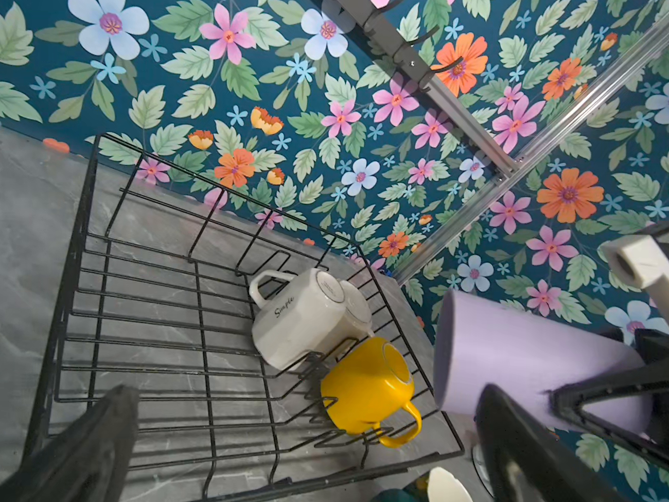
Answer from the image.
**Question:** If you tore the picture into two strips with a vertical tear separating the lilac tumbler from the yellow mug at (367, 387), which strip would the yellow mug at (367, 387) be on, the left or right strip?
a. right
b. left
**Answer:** b.

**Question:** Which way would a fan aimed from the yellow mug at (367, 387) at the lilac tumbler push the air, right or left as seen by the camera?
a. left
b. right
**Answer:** b.

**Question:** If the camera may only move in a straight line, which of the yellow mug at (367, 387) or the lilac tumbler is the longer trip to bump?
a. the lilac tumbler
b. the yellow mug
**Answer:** b.

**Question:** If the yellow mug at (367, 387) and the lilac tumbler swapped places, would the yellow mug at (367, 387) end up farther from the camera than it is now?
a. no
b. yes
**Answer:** a.

